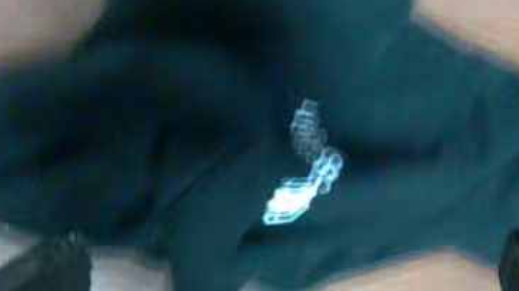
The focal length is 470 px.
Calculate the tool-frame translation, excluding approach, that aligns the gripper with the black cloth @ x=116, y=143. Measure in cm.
To line the gripper up with the black cloth @ x=116, y=143 in its own frame, it should move 7.8 cm to the left and 4.3 cm down.
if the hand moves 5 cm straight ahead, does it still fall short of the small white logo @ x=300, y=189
yes
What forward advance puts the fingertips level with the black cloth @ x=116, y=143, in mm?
Roughly 110 mm.
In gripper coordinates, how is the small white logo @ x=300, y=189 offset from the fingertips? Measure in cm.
It's 0.7 cm to the right, 7.2 cm down and 11.5 cm forward.
